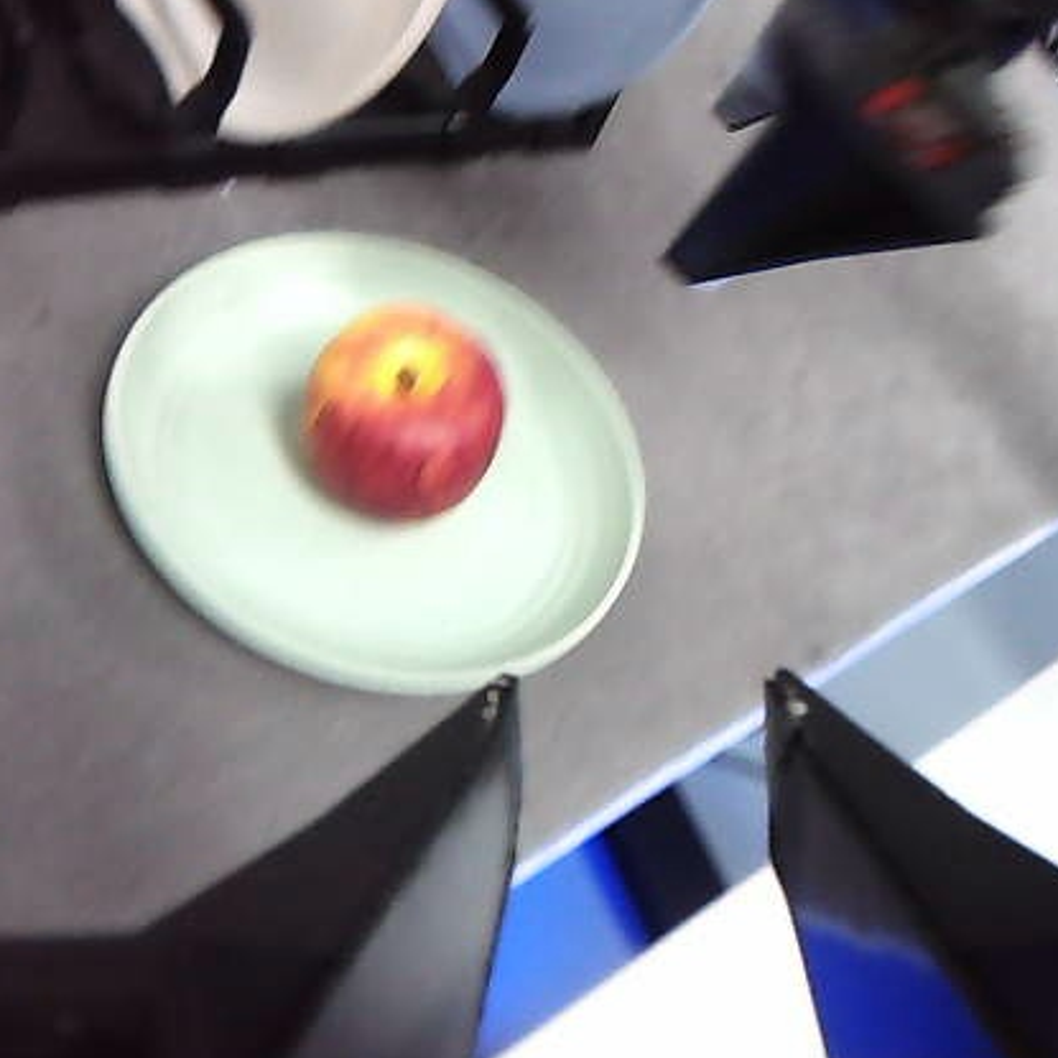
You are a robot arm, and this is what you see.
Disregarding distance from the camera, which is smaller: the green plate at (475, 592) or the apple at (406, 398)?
the apple
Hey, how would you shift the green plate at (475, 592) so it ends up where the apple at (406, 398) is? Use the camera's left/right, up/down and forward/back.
1.7 centimetres left / 7.0 centimetres up / 4.4 centimetres back
